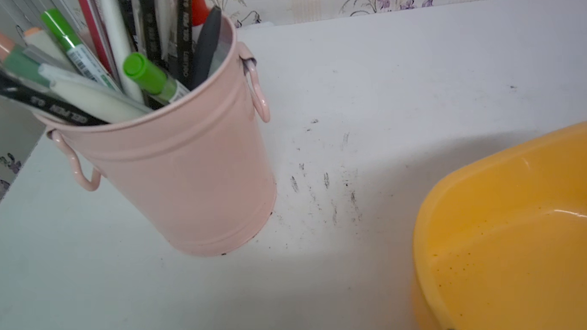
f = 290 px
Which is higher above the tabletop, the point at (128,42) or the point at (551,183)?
The point at (128,42).
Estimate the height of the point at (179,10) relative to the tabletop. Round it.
13 cm.
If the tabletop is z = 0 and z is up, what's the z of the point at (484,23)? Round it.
0 cm.
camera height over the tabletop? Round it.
18 cm.
